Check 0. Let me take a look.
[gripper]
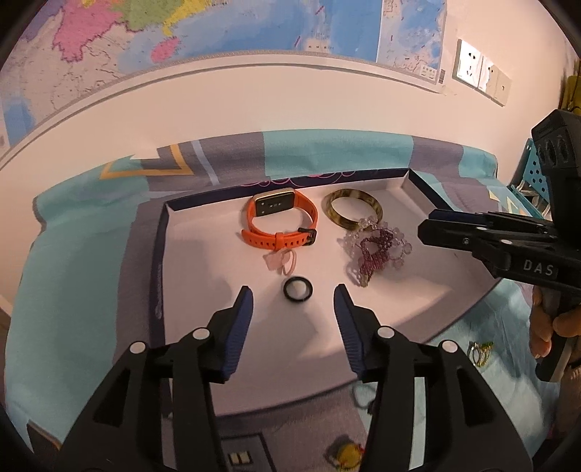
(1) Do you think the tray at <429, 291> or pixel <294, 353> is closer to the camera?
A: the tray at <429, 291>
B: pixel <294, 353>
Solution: B
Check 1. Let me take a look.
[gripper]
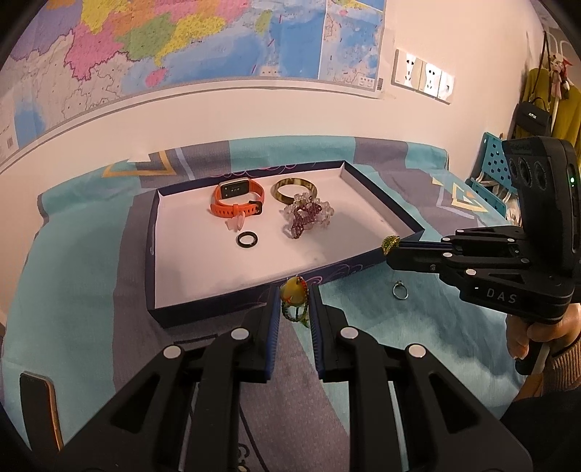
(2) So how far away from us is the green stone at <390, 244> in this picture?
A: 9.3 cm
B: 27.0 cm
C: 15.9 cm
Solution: C
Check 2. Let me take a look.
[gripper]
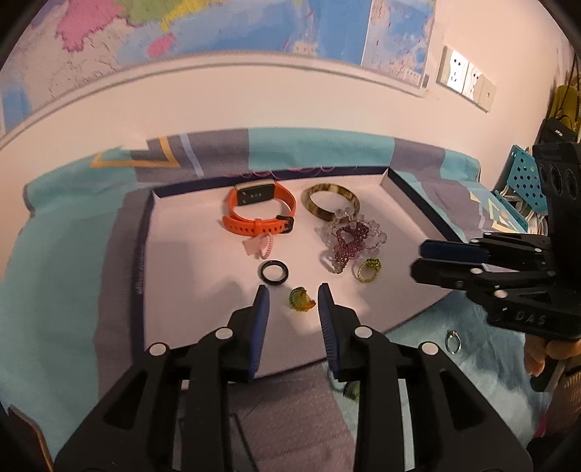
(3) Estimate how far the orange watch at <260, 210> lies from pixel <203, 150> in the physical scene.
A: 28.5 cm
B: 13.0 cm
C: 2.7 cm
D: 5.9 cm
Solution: B
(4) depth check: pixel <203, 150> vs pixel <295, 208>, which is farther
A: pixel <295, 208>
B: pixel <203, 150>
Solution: B
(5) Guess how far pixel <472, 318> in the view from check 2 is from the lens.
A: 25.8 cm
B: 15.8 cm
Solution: B
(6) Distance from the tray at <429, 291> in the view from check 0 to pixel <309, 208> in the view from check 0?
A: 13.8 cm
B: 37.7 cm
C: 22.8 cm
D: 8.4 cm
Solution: A
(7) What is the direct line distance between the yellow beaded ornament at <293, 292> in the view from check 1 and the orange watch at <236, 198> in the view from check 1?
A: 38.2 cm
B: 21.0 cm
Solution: B
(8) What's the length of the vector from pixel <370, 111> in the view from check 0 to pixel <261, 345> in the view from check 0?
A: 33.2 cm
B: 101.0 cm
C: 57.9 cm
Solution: A
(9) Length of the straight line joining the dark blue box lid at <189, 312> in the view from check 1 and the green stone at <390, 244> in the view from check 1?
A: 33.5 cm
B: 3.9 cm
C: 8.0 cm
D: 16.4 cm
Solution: D
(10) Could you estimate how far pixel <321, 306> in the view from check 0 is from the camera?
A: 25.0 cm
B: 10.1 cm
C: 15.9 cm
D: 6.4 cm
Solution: C
